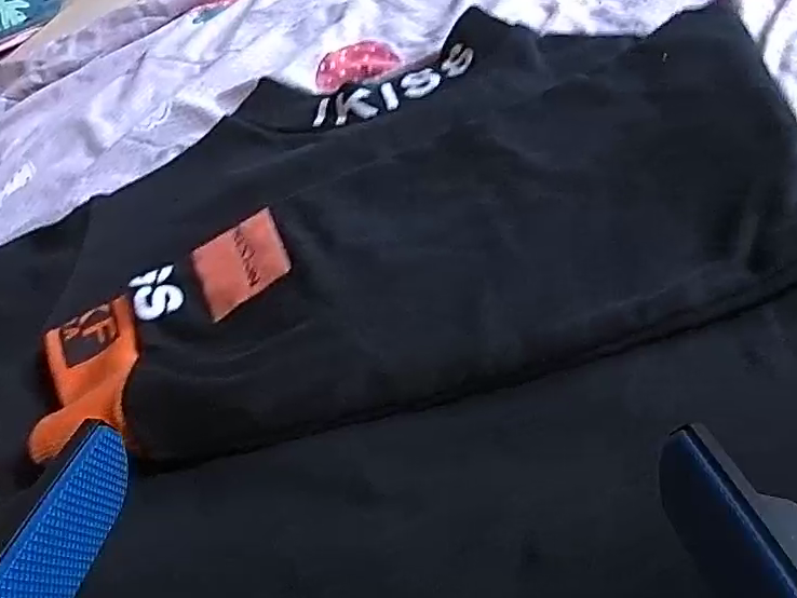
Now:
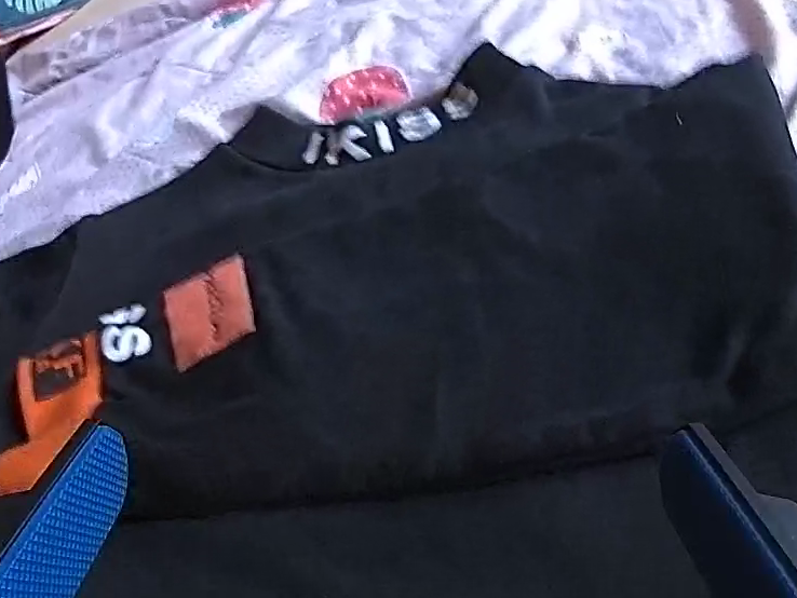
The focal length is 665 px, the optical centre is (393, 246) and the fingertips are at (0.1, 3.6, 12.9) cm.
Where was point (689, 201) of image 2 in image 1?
[685, 120]
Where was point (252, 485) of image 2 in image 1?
[312, 402]
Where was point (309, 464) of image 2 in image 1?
[368, 376]
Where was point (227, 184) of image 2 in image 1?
[237, 152]
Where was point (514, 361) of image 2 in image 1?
[549, 265]
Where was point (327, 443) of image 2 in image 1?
[382, 356]
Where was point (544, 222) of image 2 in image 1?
[556, 149]
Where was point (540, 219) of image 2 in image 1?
[551, 147]
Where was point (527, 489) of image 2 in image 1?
[583, 372]
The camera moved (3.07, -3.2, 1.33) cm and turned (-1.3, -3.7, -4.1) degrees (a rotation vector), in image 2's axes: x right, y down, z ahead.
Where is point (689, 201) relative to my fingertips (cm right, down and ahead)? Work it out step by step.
Same point in image 1: (685, 120)
Lens distortion: too large to triangulate
Estimated depth ≈ 23.6 cm
Right of the camera ≈ 11.3 cm
Down from the camera ≈ -1.7 cm
Offset = (right, down, depth) - fingertips = (11.3, -1.7, 23.6) - (0.1, 3.6, 12.9) = (11.2, -5.3, 10.7) cm
Between the fingers? no
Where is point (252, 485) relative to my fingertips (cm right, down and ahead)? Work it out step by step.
Same point in image 1: (312, 402)
Lens distortion: too large to triangulate
Estimated depth ≈ 20.2 cm
Right of the camera ≈ -4.6 cm
Down from the camera ≈ 7.7 cm
Offset = (right, down, depth) - fingertips = (-4.6, 7.7, 20.2) - (0.1, 3.6, 12.9) = (-4.7, 4.1, 7.3) cm
Between the fingers? no
